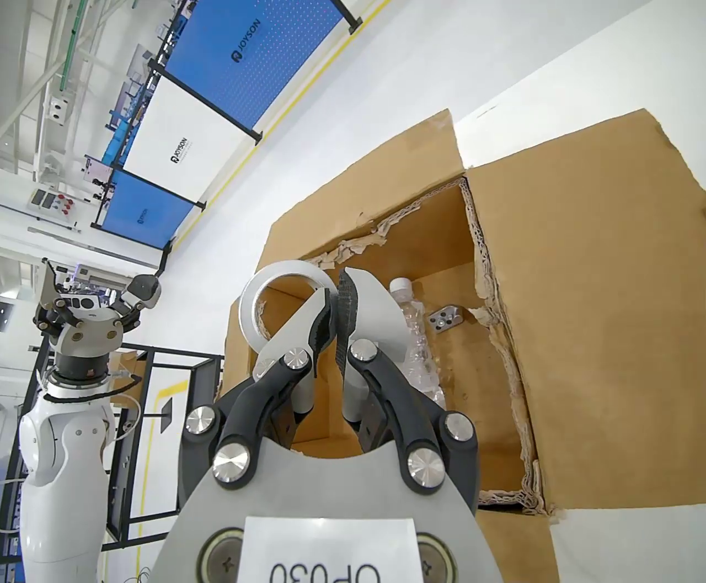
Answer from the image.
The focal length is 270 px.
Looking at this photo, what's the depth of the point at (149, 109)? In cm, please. 244.5
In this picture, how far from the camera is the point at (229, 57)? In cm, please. 226.3
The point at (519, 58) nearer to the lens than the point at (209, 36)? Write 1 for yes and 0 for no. 1
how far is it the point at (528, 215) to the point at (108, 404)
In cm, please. 53.6
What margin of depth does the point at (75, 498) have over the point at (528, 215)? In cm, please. 10.2
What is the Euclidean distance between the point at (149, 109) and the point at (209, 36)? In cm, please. 92.0
